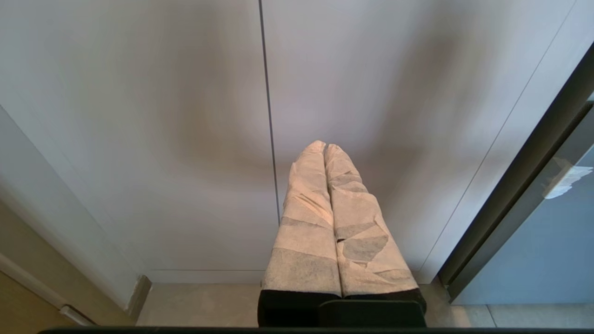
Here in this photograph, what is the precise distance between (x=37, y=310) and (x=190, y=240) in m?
0.329

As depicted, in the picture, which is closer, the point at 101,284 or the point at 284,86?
the point at 284,86

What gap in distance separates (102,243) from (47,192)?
0.710 ft

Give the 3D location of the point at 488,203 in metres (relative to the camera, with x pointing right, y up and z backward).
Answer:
(0.497, -0.094, -0.776)

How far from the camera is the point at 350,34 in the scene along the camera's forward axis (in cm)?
44.8

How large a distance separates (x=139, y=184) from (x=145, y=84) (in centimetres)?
24.7

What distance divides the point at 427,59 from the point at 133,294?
0.957 meters

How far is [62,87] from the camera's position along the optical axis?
1.547ft

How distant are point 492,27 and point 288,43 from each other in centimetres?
30.7

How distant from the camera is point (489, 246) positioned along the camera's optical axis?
79.6cm

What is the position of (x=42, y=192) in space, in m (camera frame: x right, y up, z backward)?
(-0.461, -0.047, -0.540)

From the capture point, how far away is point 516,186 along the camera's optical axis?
0.691 m

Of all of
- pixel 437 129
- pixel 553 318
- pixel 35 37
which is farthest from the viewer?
pixel 553 318

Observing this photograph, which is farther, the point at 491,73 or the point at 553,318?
the point at 553,318

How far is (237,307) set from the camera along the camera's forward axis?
988 millimetres

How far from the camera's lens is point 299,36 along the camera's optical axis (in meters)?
0.445

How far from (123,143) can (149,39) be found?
0.216 metres

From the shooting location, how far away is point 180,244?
0.804 meters

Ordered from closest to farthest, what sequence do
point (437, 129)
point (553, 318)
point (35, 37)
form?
point (35, 37)
point (437, 129)
point (553, 318)

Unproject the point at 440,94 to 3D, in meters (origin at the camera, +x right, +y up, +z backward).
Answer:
(0.252, 0.127, -0.530)

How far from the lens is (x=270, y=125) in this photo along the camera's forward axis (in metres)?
0.554

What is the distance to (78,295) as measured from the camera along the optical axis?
0.619 meters
